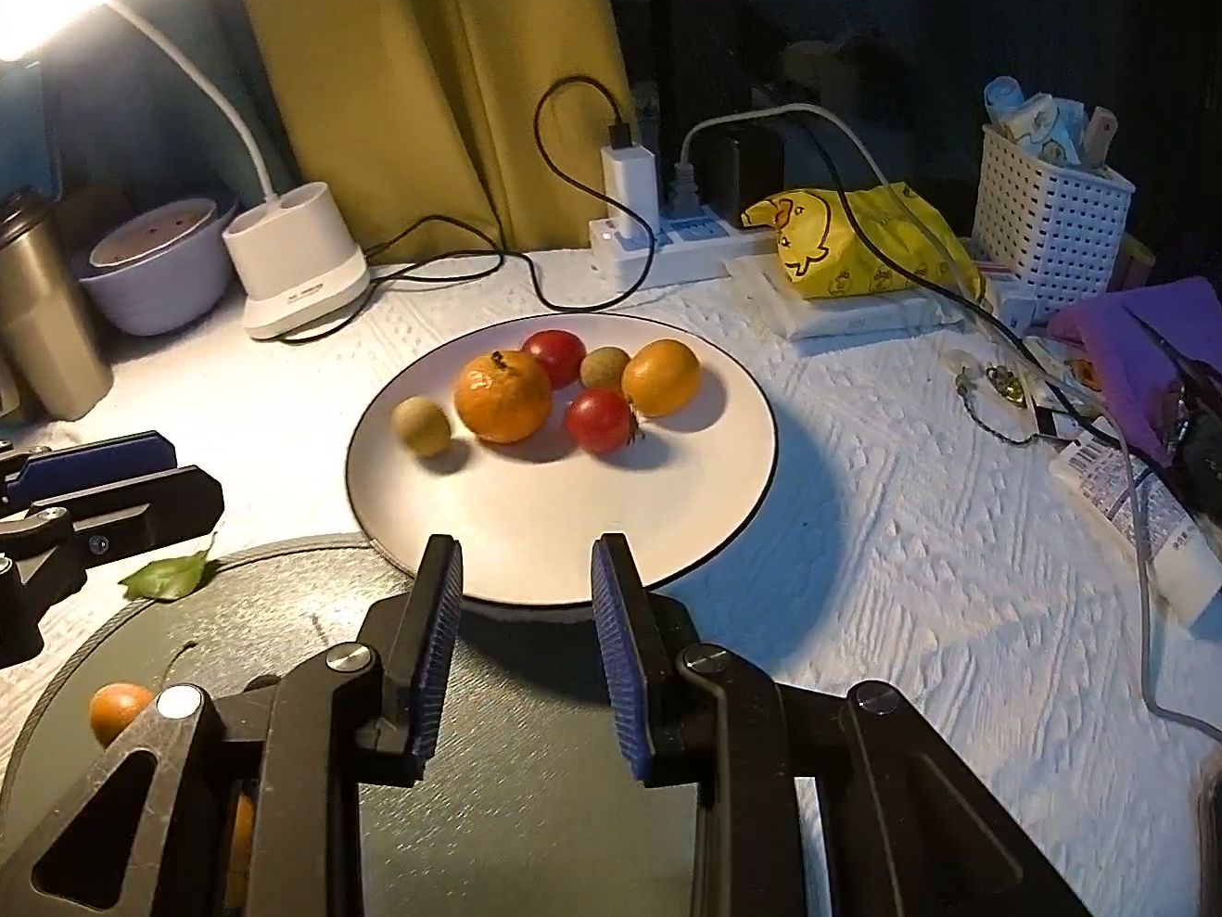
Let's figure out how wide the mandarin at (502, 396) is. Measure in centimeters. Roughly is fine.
4 cm.
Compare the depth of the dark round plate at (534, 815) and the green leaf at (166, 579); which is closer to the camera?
The dark round plate.
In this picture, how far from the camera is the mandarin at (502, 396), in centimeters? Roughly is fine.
24 cm.
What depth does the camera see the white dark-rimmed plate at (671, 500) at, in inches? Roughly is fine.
9 in.
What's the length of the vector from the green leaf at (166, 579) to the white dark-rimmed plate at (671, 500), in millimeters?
233 mm.
